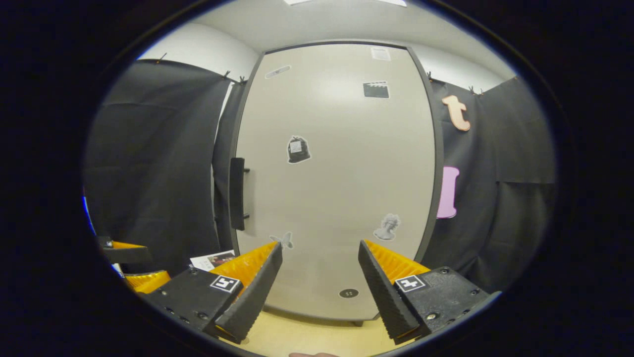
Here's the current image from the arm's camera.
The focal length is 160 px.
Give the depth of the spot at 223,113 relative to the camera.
Its depth is about 0.826 meters.
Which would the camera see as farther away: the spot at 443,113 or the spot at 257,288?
The spot at 443,113 is deeper.
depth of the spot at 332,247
It's 0.227 meters away.
